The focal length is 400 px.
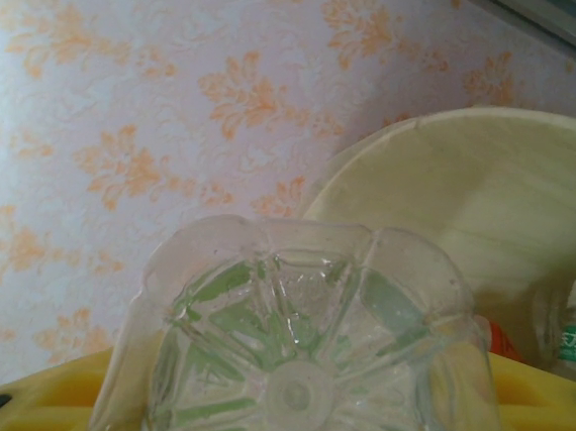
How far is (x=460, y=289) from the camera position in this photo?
0.25 m

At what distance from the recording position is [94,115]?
0.25 meters

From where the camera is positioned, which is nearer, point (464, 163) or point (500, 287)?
point (464, 163)

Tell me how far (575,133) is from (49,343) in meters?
0.34

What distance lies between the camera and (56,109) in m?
0.24

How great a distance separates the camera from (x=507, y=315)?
0.27 meters

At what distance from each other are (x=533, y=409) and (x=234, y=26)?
25.0 centimetres

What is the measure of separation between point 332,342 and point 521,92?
32.0 centimetres

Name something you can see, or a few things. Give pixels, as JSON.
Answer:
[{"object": "clear bottle", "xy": [298, 356]}]

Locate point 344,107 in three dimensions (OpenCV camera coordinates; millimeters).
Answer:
(41, -79, 284)

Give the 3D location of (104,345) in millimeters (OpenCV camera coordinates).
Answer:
(-142, 101, 308)

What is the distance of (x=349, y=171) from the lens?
0.634 ft

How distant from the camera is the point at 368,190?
20.2 centimetres

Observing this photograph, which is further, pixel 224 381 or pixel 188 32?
pixel 188 32

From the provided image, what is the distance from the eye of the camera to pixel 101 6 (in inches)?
8.85

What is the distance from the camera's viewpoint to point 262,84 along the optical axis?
0.26 meters

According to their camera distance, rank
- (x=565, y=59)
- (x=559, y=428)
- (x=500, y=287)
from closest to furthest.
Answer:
1. (x=559, y=428)
2. (x=500, y=287)
3. (x=565, y=59)

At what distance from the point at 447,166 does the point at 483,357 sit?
11.9cm
